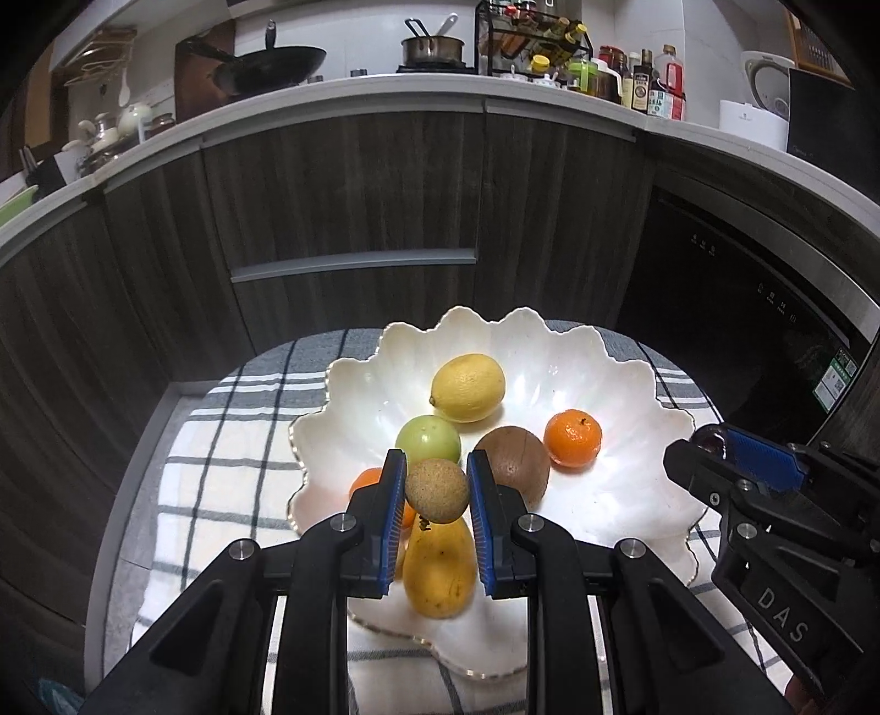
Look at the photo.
With one ping from a sonar on the camera, would it pick up the echo off the small tan round fruit located at (x=436, y=490) after the one off the lemon located at (x=468, y=388)? -> no
Would a gripper nudging the checked cloth located at (x=219, y=440) straight to the image's vertical midline push it left or right? -> right
Pushing it away from the image centre, which direction does the checked cloth located at (x=219, y=440) go: right or left? -> left
